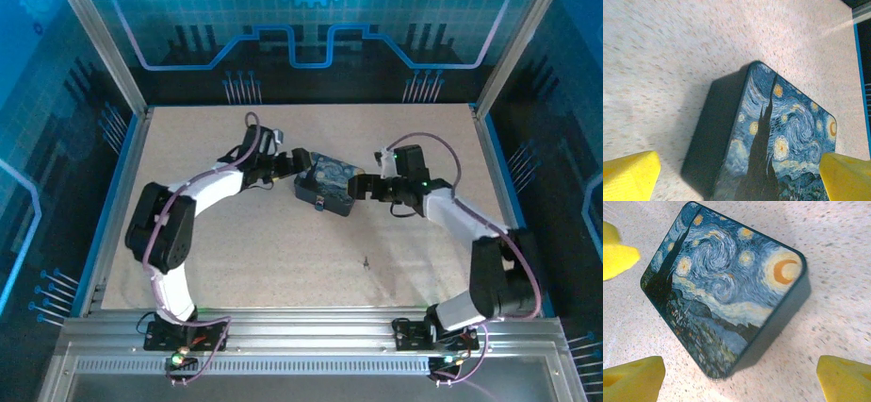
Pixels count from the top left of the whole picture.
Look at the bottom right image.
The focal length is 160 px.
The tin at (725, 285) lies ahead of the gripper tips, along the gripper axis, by 7.4 centimetres.
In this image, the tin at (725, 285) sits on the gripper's left.
